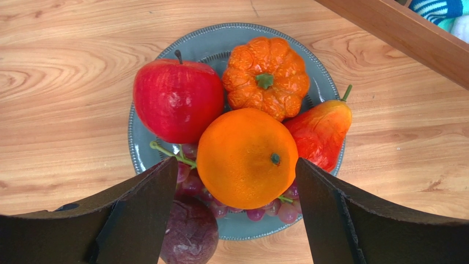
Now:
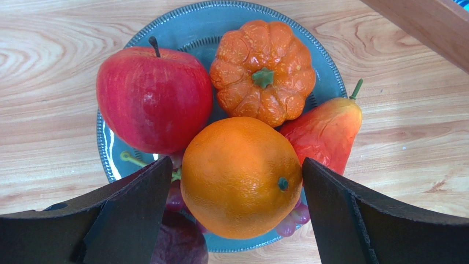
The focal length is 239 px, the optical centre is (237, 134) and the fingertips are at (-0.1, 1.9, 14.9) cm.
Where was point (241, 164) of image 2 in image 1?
[243, 141]
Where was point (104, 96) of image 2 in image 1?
[140, 94]
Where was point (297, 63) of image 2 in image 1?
[292, 69]
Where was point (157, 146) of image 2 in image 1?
[178, 135]
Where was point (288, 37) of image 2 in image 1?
[285, 48]
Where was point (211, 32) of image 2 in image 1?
[224, 48]
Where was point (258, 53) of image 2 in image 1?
[261, 61]
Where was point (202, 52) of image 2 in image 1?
[216, 65]
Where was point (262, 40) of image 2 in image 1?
[264, 51]
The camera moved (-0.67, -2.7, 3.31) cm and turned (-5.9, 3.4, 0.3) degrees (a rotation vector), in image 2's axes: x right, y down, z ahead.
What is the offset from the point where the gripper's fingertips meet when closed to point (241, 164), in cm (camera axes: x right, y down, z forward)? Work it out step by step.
In image 1: (243, 141)
Lens distortion: small
Corrected for the turn = (243, 141) rotated by (5.9, -3.4, -0.3) degrees = (229, 116)
Shift in y = 116 - 164 = -48 px
Pixels from centre = 116 - 134 = -18 px
Depth = (focal length * move down - pixels from centre * move ahead) / shift = (239 * (-2.7) - (-18) * 3.31) / (-48) = (-645.3 - (-59.58)) / (-48) = -585.72 / (-48) = 12.2 cm
Right of the camera = (x - centre x) * depth / focal length = (241 - 237) * 12.2 / 239 = 0.2 cm
Down from the camera = (y - centre y) * depth / focal length = (164 - 134) * 12.2 / 239 = 1.5 cm
Offset = (right, down, depth) - fingertips = (0.2, 1.5, 12.2) - (-0.1, 1.9, 14.9) = (0.3, -0.4, -2.7) cm
Between the fingers? no
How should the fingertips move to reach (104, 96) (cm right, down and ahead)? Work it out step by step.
In image 1: (140, 94)
Lens distortion: small
Corrected for the turn = (140, 94) rotated by (5.9, -3.4, -0.3) degrees = (120, 67)
Shift in y = 67 - 96 = -29 px
Pixels from centre = 67 - 134 = -67 px
Depth = (focal length * move down - pixels from centre * move ahead) / shift = (239 * (-2.7) - (-67) * 3.31) / (-29) = (-645.3 - (-221.77)) / (-29) = -423.53 / (-29) = 14.6 cm
Right of the camera = (x - centre x) * depth / focal length = (104 - 237) * 14.6 / 239 = -8.1 cm
Down from the camera = (y - centre y) * depth / focal length = (96 - 134) * 14.6 / 239 = -2.3 cm
Offset = (right, down, depth) - fingertips = (-8.1, -2.3, 14.6) - (-0.1, 1.9, 14.9) = (-8.0, -4.2, -0.3) cm
Between the fingers? no
